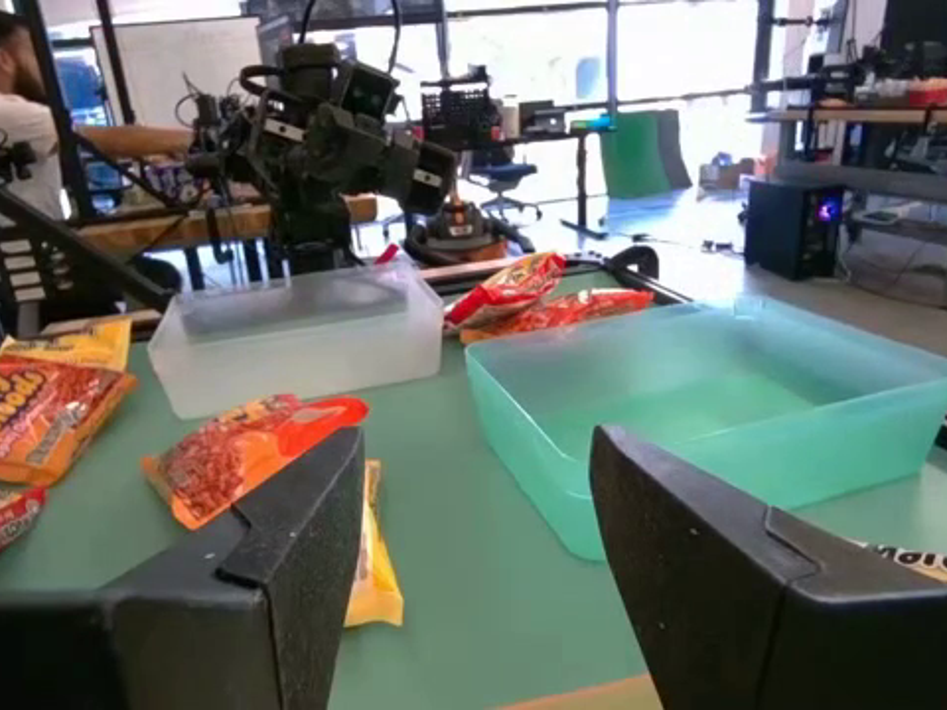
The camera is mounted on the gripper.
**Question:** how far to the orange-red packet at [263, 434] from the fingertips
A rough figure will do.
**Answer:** 29 centimeters

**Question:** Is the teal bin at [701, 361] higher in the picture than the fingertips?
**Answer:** Yes

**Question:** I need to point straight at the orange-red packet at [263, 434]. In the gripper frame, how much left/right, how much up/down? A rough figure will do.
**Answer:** 11 centimeters to the left; 12 centimeters down

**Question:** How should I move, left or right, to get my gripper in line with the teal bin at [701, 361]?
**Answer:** Right

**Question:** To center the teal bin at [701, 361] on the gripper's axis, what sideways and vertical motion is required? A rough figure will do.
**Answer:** 19 centimeters to the right; 12 centimeters down

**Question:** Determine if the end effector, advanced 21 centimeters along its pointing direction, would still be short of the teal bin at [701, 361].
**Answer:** Yes

